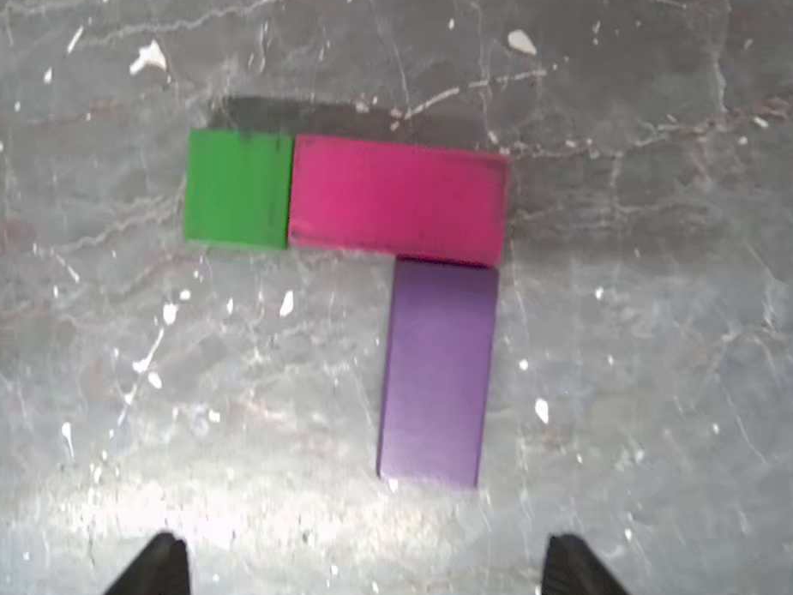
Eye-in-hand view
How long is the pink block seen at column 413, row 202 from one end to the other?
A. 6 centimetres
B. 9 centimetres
A.
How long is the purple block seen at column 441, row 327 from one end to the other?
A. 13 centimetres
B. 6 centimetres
B.
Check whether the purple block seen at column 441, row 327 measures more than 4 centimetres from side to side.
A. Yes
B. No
B.
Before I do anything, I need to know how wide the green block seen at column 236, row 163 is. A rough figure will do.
3 centimetres.
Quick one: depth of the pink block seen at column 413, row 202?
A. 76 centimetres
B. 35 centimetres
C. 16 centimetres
C.
